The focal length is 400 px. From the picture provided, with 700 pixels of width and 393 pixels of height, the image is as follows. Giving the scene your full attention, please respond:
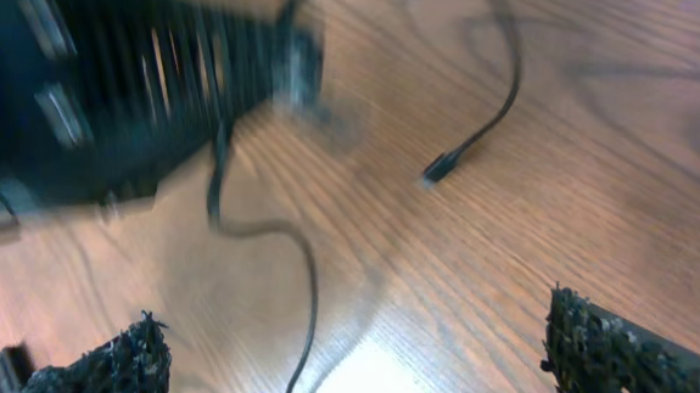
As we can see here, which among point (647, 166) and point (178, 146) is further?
point (647, 166)

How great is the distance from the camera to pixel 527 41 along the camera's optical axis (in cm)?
36.0

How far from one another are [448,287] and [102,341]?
1.370 feet

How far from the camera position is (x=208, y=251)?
43.9 centimetres

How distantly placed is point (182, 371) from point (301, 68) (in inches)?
16.18

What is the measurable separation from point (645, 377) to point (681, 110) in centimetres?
32.2

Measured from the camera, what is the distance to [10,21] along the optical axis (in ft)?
0.27

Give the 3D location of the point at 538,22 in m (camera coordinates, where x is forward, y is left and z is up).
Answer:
(0.361, -0.171, 0.158)

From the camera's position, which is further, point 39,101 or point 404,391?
point 404,391

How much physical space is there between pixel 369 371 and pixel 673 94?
0.33 meters

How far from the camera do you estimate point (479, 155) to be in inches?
13.76

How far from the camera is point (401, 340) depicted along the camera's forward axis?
1.095 ft

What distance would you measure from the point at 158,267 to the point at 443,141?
0.35 metres

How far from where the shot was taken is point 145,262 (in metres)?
0.47

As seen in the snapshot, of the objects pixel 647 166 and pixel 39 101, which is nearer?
pixel 39 101

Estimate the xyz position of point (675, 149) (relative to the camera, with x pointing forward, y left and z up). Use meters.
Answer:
(0.294, -0.240, 0.035)

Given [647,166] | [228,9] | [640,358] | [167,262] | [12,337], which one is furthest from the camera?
[12,337]

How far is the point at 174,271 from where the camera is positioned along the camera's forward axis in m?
0.45

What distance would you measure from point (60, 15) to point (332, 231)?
31.2 cm

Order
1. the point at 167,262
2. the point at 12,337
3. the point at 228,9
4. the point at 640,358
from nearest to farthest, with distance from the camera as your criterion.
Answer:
the point at 640,358 < the point at 228,9 < the point at 167,262 < the point at 12,337

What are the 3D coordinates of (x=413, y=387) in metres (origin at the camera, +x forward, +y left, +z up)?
(0.320, -0.051, -0.155)

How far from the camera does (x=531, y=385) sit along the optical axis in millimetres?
289

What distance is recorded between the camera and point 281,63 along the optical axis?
4.07 inches
